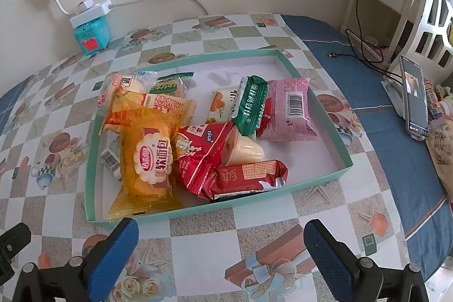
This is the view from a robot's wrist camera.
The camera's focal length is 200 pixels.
Operator: What does the green pack @ (248, 104) measure across?
Robot: 2.5 cm
Operator: Depth to the shallow teal tray, please.
Robot: 23.5 cm
Operator: From the camera's point of view, which is nearer: the green pack @ (248, 104) or the pink pack @ (290, 122)?
Robot: the green pack
